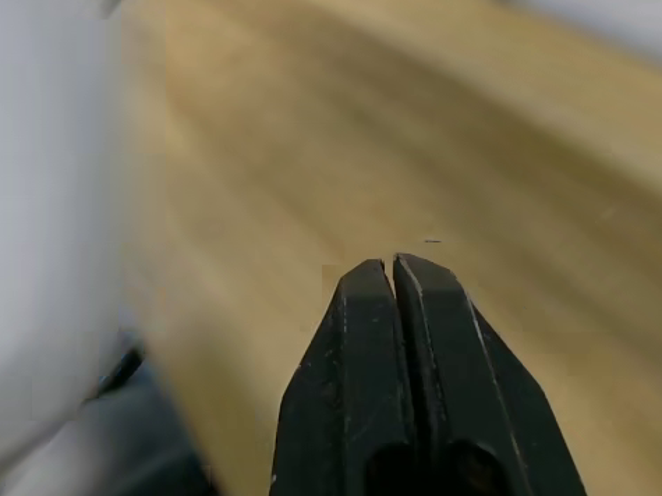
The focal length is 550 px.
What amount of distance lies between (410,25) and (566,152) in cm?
13.4

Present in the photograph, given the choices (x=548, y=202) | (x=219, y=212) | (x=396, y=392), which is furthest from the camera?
(x=219, y=212)

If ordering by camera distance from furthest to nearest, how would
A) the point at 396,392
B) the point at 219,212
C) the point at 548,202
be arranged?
the point at 219,212, the point at 548,202, the point at 396,392

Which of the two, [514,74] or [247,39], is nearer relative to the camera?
[514,74]

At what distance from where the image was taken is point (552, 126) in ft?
0.853

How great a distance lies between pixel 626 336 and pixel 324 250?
147mm

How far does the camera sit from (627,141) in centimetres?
24.1

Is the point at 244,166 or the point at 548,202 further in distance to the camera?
the point at 244,166

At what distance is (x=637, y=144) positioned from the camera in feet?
0.784

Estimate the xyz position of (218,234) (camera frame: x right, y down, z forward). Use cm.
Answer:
(-6.7, -0.8, 32.6)

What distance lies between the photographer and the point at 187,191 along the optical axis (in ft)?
1.157

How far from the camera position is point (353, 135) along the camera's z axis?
31.2 centimetres

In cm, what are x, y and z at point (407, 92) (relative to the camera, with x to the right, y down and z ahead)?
(4.4, -8.9, 30.6)

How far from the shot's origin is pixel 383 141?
0.300 m

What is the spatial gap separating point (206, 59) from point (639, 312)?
33.4 cm

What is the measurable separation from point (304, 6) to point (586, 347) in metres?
0.294

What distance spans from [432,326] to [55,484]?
1.215 feet

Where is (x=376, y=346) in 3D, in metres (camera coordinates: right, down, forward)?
(0.006, 0.012, 0.069)

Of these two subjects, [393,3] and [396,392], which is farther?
[393,3]

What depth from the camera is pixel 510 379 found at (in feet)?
0.220

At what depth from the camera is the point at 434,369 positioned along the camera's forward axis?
65mm

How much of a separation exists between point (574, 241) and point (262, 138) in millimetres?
197

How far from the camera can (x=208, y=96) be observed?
1.264ft
